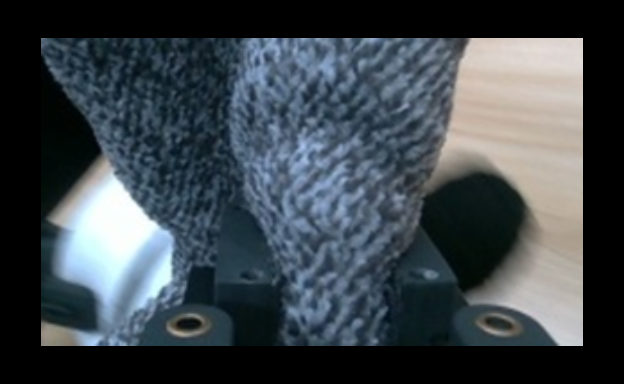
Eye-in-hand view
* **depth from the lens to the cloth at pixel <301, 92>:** 82 mm
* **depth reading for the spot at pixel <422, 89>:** 81 mm
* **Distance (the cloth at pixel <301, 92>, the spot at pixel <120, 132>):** 34 mm
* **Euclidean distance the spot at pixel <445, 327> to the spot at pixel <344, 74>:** 38 mm
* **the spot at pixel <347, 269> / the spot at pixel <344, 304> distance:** 5 mm
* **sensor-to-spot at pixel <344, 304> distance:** 77 mm
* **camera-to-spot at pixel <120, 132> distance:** 93 mm
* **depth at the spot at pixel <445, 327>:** 78 mm
